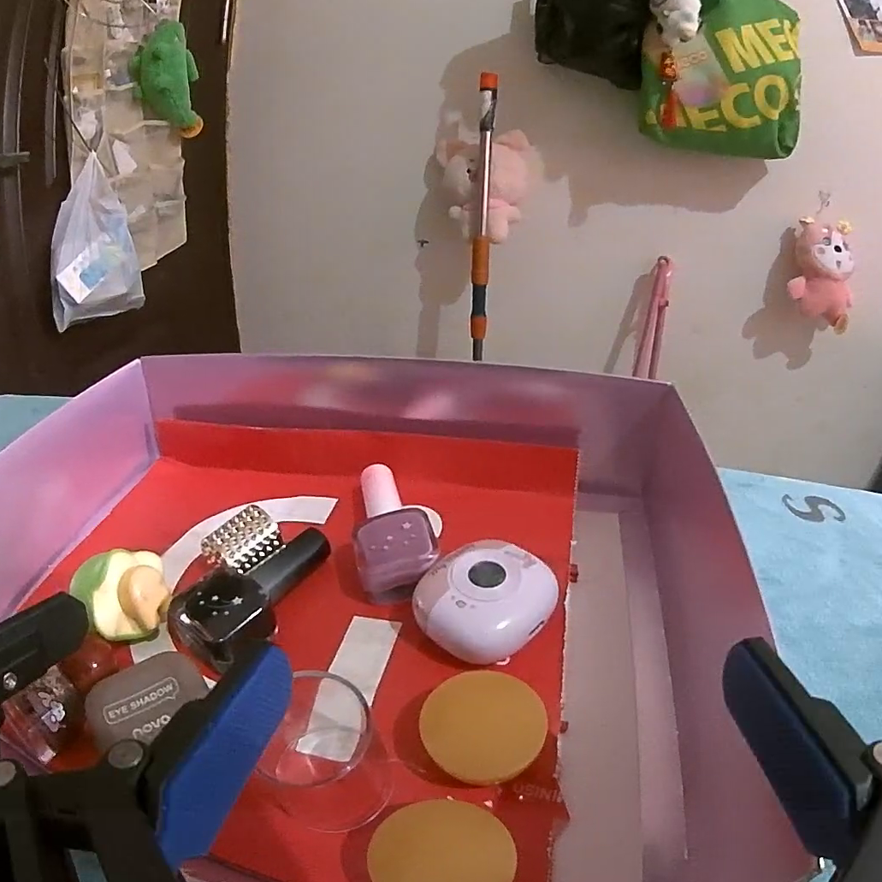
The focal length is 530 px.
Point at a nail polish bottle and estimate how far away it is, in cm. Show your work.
Location: (397, 542)
Endpoints: (352, 537), (431, 527)
Apparent span = √((431 − 352)² + (537 − 527)²) = 80 px
Physical span ≈ 3.4 cm
Distance = focal length × physical span ÷ apparent span = 530 × 3.4 ÷ 80 = 22.5 cm
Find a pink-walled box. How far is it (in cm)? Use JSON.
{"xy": [677, 840], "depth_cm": 12.9}
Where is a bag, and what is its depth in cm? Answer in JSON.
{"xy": [97, 276], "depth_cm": 62.5}
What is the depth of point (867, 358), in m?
1.052
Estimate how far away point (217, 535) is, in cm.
20.2
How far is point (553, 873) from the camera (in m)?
0.121
